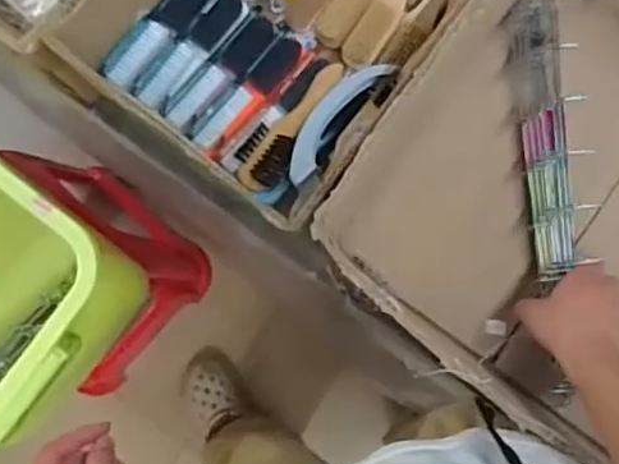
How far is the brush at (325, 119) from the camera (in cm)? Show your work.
Edges: (390, 64), (292, 186)
Real size across the view ≈ 16.4 cm
Apparent size = √((390 - 292)² + (186 - 64)²) = 156 px
Focal length ≈ 710 px
Distance from the camera = focal length × real size / apparent size = 710 × 16.4 / 156 = 74.6 cm
